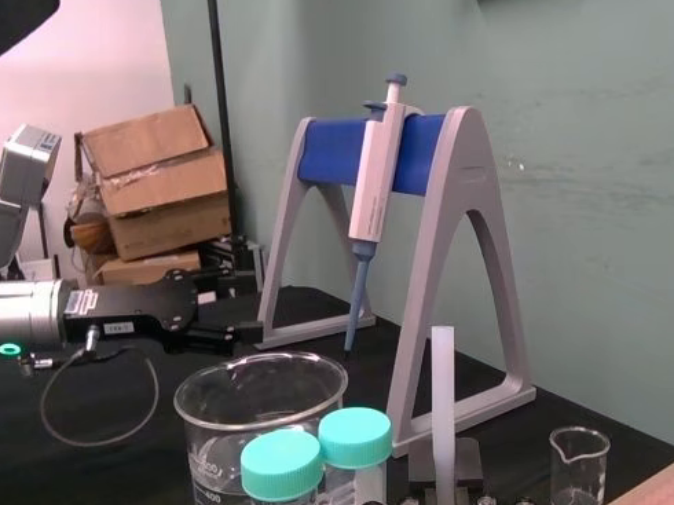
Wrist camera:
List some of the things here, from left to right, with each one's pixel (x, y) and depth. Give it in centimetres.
- brown cardboard box: [117, 271]; 166.0 cm
- brown cardboard box: [161, 180]; 170.5 cm
- white pipette: [384, 128]; 45.8 cm
- blue and gray pipette stand: [447, 161]; 41.4 cm

